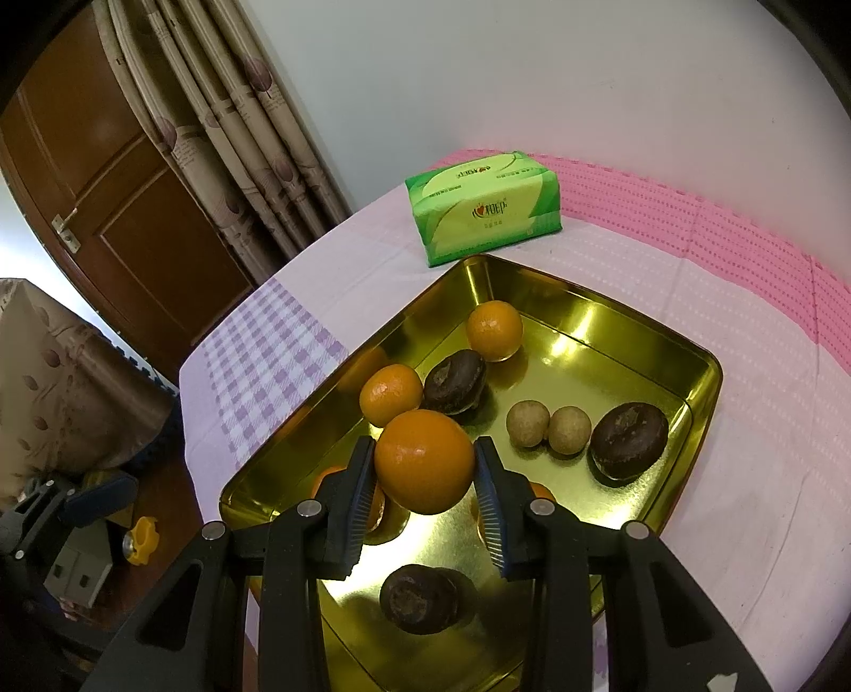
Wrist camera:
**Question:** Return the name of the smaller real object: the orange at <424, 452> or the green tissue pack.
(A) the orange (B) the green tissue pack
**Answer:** A

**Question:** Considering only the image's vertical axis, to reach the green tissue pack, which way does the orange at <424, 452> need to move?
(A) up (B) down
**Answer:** A

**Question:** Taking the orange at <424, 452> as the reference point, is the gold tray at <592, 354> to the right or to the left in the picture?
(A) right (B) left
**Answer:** A

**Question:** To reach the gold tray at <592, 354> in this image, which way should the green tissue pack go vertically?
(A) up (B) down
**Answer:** B

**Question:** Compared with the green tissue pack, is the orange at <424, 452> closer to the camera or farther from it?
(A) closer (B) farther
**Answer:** A

